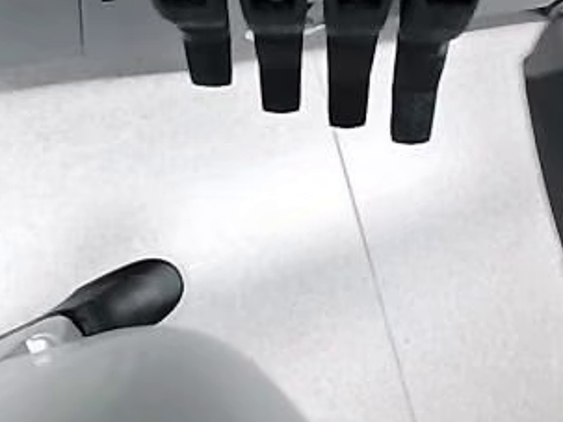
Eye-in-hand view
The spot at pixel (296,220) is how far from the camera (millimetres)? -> 647 mm
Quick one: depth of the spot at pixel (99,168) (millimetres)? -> 594 mm
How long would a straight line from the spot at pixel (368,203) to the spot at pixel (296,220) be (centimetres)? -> 9.3 cm
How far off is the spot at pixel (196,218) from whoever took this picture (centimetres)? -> 61.6 cm
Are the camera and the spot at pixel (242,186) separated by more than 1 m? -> no
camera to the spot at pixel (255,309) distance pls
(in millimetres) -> 626 mm
